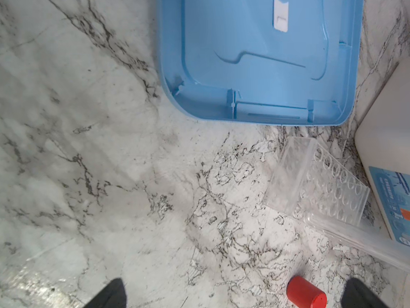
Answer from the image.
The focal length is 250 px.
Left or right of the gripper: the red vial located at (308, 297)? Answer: right
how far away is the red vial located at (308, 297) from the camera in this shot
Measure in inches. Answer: 10.8
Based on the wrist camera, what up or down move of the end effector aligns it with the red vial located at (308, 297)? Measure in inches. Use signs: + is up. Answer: -6.6
